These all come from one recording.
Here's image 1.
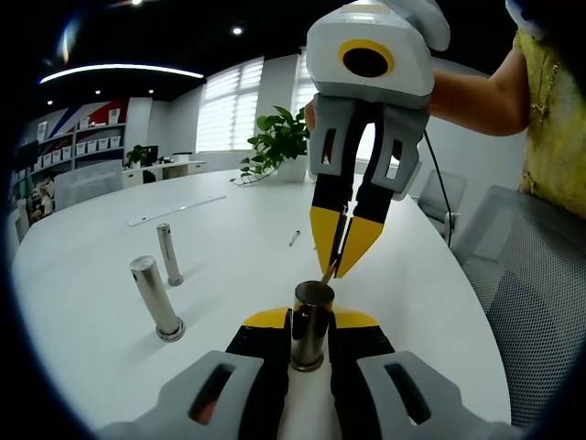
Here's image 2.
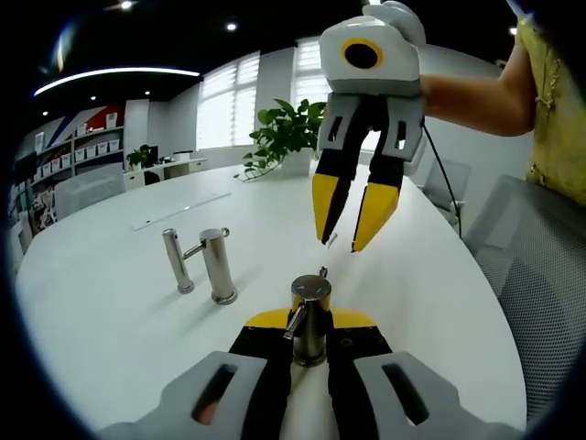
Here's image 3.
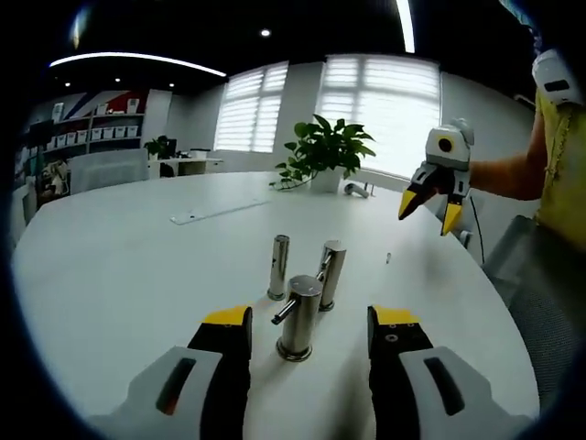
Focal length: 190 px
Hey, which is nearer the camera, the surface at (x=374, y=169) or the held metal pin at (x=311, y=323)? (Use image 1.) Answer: the held metal pin at (x=311, y=323)
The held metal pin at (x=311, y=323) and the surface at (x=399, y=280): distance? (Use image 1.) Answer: 167 millimetres
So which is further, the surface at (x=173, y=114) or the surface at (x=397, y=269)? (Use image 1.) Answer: the surface at (x=173, y=114)
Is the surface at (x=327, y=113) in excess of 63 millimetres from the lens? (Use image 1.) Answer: yes
